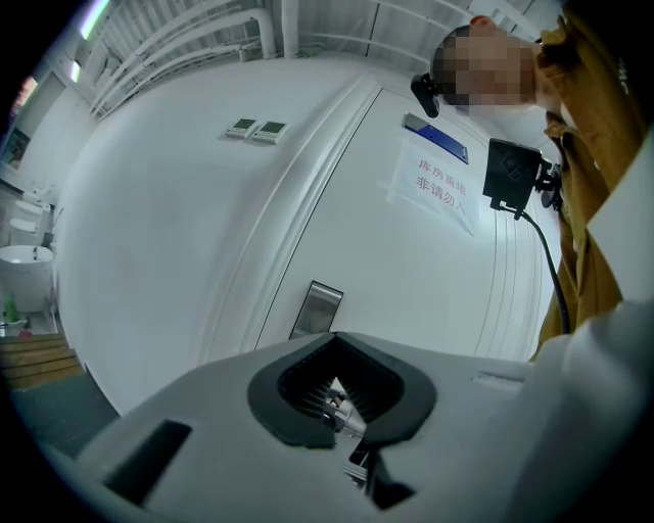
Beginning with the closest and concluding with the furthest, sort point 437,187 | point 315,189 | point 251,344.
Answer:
point 251,344 → point 315,189 → point 437,187

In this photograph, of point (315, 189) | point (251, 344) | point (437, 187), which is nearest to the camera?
point (251, 344)

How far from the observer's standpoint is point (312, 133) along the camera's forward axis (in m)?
0.359

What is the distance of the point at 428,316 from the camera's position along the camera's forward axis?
32.5cm

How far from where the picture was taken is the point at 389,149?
39.2cm

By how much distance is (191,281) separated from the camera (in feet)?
0.993

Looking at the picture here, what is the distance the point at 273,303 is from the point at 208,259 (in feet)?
0.631

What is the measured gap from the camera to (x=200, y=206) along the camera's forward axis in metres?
0.332

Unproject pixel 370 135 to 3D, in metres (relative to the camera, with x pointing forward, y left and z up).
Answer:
(0.397, -0.128, 0.395)

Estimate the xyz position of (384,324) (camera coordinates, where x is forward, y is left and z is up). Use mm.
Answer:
(316, -122, -141)

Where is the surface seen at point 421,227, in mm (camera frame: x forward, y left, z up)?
(357, -235, 86)

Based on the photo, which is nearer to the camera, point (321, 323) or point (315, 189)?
point (321, 323)

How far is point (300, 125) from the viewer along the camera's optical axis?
1.243 ft

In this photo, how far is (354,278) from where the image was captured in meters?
0.327

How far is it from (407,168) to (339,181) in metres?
0.216

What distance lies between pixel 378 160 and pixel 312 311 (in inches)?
16.95

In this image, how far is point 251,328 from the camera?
0.295 m

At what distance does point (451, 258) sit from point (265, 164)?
55.8 centimetres

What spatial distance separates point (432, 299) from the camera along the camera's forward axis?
33.1 cm

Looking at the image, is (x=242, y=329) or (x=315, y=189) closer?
(x=242, y=329)

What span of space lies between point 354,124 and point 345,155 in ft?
0.513

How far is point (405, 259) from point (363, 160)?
0.289m
